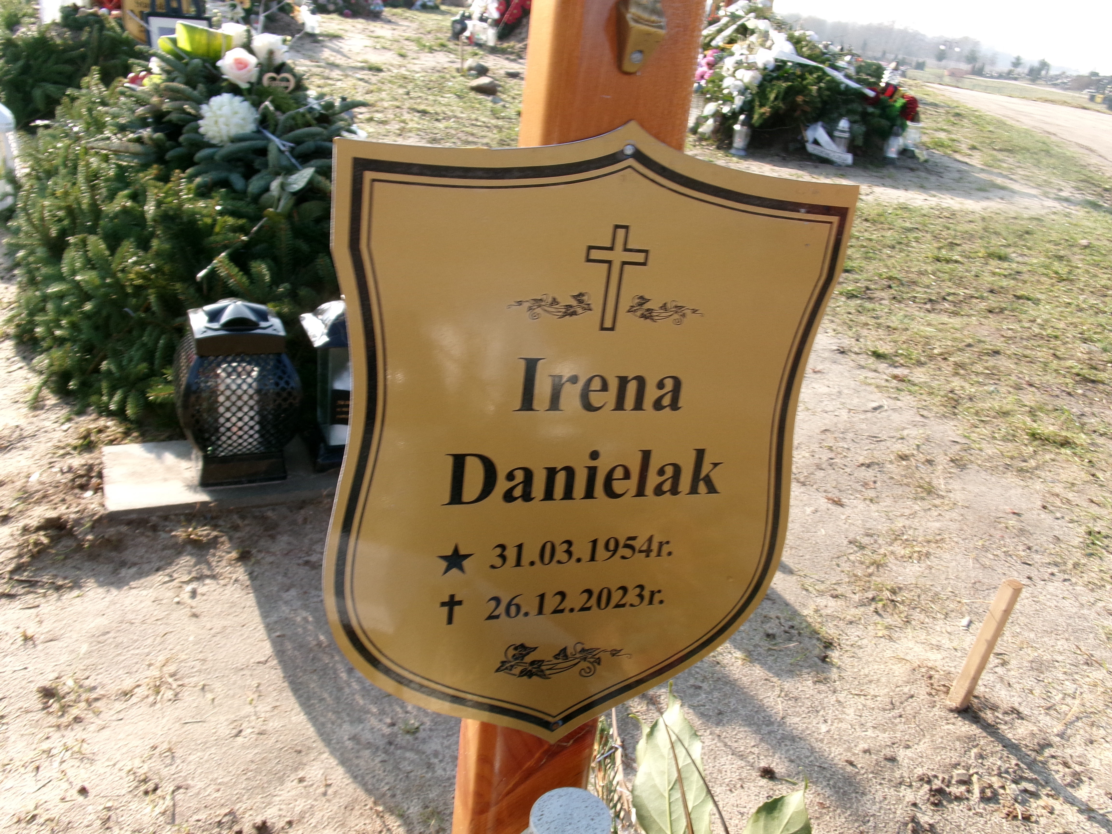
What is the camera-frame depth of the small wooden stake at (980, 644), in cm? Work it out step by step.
Edges: (1014, 578), (953, 710)
Actual size parallel to the image plane: about 21.0 cm
Size in pixels = sqrt((1014 - 953)^2 + (710 - 578)^2) = 145 px
Focal length: about 900 px
Distance = focal length * actual size / size in pixels = 900 * 21.0 / 145 = 130.3 cm
